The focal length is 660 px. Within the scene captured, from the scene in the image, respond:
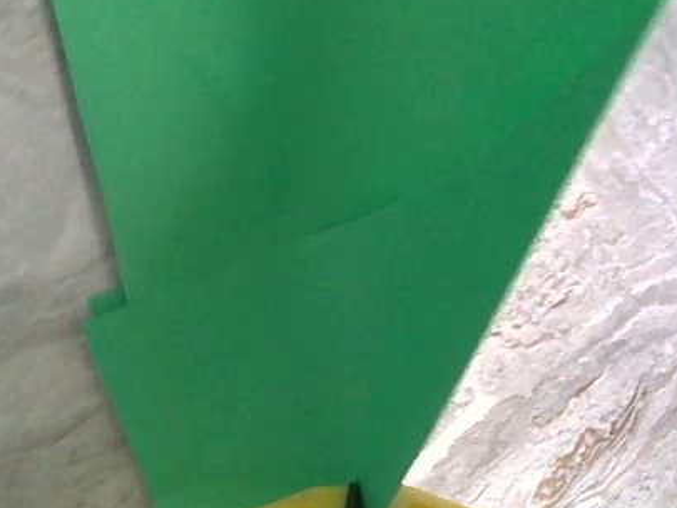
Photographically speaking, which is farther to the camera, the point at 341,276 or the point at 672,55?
the point at 672,55

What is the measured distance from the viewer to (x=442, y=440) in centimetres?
13.5

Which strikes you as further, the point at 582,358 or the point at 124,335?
the point at 582,358

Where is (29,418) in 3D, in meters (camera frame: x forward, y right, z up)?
(0.085, -0.040, -0.021)

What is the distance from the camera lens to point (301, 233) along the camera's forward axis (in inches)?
3.64

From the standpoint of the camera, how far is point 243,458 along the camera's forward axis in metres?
0.095

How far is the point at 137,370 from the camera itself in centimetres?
9.1

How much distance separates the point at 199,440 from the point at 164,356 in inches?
0.55

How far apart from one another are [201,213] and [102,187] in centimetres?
1.4

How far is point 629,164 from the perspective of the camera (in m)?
0.163

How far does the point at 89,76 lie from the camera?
0.271 ft

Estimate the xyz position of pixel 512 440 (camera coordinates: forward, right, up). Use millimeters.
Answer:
(150, 40, -43)

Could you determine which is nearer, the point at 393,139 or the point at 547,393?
the point at 393,139

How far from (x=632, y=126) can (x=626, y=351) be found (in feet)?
0.197

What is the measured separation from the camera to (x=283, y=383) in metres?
0.092

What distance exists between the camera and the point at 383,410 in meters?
0.085

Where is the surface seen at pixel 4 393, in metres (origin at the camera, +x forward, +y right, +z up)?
(0.083, -0.042, -0.018)

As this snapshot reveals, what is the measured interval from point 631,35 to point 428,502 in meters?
0.060

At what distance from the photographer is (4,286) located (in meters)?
0.081
